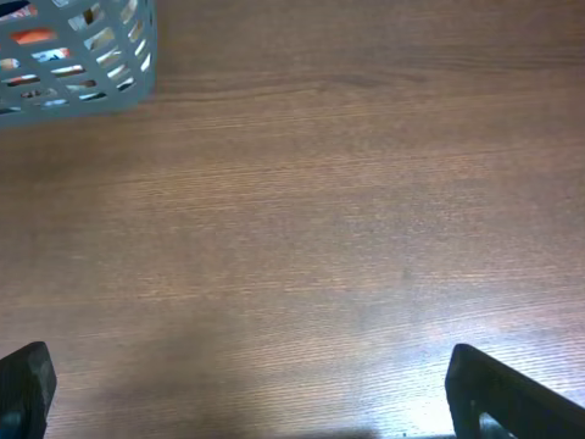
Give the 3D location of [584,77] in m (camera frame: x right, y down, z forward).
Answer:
(0.275, -0.135, 0.402)

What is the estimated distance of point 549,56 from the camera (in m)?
0.403

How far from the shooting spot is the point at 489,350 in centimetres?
34.8

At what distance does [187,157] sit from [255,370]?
0.194 meters

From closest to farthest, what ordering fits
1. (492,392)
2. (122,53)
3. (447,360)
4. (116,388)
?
(492,392) < (122,53) < (116,388) < (447,360)

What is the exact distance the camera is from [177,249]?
1.110 feet

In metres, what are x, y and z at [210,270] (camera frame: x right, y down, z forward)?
(-0.072, 0.044, 0.338)

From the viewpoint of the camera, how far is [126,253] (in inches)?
13.14

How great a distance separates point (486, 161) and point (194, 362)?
0.315 m

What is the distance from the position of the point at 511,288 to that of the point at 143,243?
1.054 ft

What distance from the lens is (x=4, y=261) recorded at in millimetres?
322

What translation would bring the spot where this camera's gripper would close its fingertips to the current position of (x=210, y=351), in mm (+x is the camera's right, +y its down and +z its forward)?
(-59, 76, 232)

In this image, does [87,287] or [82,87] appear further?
[87,287]

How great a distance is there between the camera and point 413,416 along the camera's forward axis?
0.332 metres

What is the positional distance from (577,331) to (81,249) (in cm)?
43.1

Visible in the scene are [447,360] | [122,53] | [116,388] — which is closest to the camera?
[122,53]

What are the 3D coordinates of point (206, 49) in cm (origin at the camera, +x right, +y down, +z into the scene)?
(-8.3, -16.4, 37.4)

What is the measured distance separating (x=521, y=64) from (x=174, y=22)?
33.6 centimetres

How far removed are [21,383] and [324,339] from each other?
0.281m

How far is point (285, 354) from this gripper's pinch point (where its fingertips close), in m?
0.250

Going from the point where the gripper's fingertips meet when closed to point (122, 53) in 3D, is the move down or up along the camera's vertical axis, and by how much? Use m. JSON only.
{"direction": "up", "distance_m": 0.155}

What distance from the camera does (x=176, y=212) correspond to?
0.344 m

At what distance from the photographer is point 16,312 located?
31.6 cm

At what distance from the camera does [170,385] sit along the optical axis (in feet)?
1.044

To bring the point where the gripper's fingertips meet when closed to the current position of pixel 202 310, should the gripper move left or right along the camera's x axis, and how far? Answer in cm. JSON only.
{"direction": "left", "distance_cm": 6.7}

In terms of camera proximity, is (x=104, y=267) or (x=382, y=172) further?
(x=382, y=172)

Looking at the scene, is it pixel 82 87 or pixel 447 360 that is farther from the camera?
pixel 447 360
